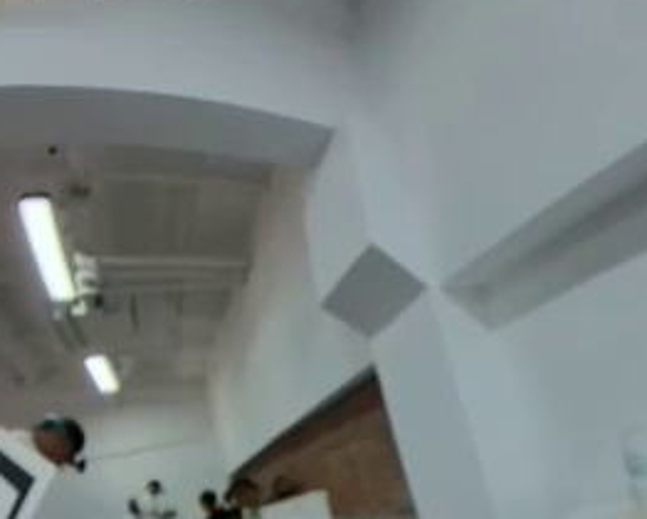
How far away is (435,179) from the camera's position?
1.114 meters

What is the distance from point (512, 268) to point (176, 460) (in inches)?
246.98

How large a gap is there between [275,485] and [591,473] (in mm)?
2769

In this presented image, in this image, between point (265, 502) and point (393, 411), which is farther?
point (265, 502)

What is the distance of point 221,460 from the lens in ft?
19.084

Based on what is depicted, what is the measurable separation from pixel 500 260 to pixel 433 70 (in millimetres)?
674

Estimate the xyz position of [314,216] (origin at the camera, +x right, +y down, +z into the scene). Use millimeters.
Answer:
(-32, -154, 1468)

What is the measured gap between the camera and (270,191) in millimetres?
2929

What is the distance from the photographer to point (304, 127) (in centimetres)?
139.9

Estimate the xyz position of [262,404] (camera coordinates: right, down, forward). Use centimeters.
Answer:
(-53.4, 109.5, 300.8)

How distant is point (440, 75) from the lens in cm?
116.7

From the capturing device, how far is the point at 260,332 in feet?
9.840

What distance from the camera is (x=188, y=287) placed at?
3887 millimetres

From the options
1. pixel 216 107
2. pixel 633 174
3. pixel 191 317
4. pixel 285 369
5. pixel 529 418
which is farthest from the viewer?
pixel 191 317

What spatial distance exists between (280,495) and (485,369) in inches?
99.07

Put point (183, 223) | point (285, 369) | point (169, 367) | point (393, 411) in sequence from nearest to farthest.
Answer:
point (393, 411) < point (285, 369) < point (183, 223) < point (169, 367)

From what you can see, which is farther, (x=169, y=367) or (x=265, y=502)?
(x=169, y=367)

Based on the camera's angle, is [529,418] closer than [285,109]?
Yes

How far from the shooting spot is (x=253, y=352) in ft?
10.607

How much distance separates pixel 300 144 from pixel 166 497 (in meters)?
5.912

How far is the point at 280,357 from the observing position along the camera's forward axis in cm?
253.1

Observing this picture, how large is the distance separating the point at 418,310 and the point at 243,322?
269.2 cm

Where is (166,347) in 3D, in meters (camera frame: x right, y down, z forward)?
(-2.187, 1.062, 5.420)
